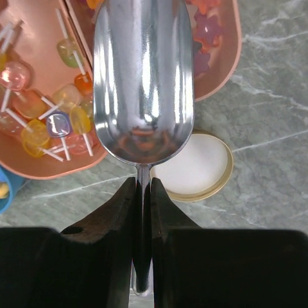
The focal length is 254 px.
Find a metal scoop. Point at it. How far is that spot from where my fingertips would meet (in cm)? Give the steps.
Where the fingertips would meet: at (143, 184), depth ~ 14.9 cm
Metal scoop: at (142, 77), depth ~ 12.8 cm
Forward = object depth - fingertip depth = 12.8 - 14.9 = -2.1 cm
Right of the fingertips ~ 0.0 cm
Down from the fingertips ~ -5.7 cm
Total distance = sqrt(forward**2 + right**2 + down**2) = sqrt((-2.1)**2 + 0.0**2 + (-5.7)**2) = 6.1 cm
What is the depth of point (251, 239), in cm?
3.5
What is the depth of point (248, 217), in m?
0.317
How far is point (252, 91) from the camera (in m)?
0.232
